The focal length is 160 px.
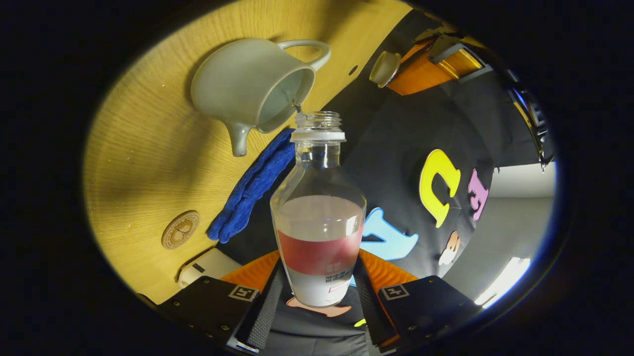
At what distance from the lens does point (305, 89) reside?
11.0cm

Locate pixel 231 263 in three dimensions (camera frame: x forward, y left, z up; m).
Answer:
(0.337, 0.244, -0.261)

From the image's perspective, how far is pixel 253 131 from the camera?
0.213 metres

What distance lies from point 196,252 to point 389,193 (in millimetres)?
631

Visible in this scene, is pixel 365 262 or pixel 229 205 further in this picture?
pixel 229 205

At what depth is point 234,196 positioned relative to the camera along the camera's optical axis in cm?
28.8

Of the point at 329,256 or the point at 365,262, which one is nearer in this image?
the point at 329,256

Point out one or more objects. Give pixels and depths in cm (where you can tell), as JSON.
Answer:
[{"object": "white box", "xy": [208, 264], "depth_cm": 26.3}, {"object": "round coaster", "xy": [181, 229]}, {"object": "water bottle", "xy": [320, 217]}, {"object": "teapot lid", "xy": [385, 68]}, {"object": "blue cloth", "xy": [252, 187], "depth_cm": 30.9}]

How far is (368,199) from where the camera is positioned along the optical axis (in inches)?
19.36

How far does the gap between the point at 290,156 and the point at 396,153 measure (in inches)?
14.86

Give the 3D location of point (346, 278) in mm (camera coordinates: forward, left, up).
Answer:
(90, -20, -77)

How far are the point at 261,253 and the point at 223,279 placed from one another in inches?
17.62

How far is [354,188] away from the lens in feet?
0.271

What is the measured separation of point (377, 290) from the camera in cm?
6.2

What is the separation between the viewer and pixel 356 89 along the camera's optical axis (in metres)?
0.484

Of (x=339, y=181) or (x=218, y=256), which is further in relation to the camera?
(x=218, y=256)

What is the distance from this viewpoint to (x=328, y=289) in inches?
3.38

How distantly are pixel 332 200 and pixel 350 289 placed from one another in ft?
2.232
